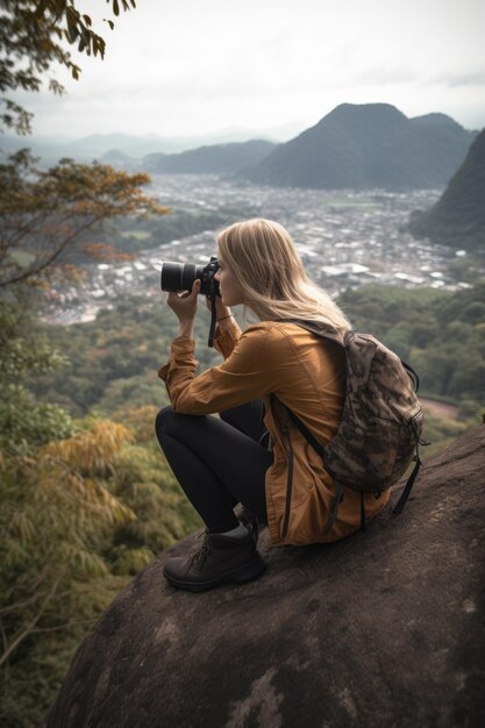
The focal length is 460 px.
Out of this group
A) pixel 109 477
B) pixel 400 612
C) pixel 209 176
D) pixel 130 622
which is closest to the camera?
pixel 400 612

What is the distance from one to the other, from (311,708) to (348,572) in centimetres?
48

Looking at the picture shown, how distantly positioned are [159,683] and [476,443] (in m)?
1.78

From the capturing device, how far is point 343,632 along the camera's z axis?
143cm

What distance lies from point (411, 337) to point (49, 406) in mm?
16339

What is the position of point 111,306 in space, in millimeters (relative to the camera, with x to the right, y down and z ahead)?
(-10122, -4434, 35344)

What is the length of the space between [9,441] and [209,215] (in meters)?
41.6

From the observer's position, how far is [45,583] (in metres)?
4.16

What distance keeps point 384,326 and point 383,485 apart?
20.4 m

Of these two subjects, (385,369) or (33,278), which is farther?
(33,278)

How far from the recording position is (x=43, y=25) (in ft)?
9.96

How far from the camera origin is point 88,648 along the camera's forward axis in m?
2.20

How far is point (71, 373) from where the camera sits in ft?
79.1

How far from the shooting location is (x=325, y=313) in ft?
5.51

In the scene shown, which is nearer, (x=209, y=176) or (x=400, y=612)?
(x=400, y=612)

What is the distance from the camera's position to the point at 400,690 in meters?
1.22

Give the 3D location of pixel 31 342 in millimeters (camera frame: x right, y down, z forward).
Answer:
(-3245, -332, 7074)

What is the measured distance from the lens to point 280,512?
1.66 meters

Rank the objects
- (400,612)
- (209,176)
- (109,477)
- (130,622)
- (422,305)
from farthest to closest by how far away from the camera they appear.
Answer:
(209,176), (422,305), (109,477), (130,622), (400,612)

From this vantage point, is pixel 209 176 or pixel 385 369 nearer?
pixel 385 369

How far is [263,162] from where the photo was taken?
59125mm

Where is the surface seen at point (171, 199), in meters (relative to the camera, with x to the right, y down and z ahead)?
(-8.05, -18.67, 52.06)

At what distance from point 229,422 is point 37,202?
5.45 m
